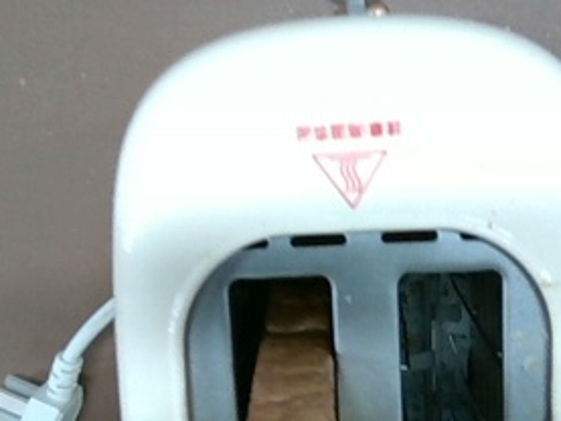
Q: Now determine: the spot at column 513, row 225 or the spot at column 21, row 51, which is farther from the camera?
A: The spot at column 21, row 51
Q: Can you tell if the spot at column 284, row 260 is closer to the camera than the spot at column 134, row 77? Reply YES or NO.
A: YES
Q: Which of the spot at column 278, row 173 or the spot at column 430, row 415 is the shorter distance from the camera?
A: The spot at column 278, row 173
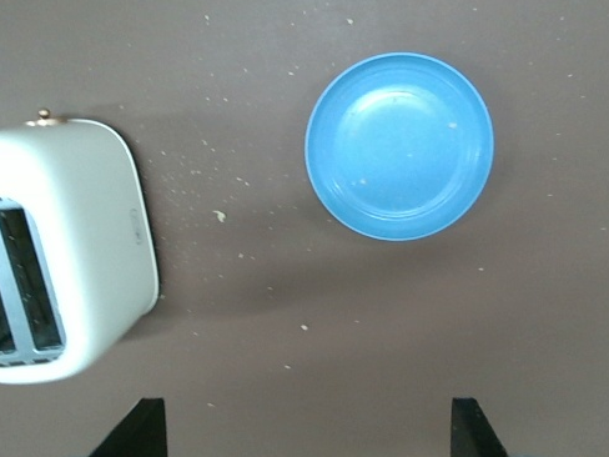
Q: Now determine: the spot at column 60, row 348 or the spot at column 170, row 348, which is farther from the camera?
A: The spot at column 170, row 348
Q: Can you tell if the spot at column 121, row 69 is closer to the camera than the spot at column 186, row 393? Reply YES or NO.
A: YES
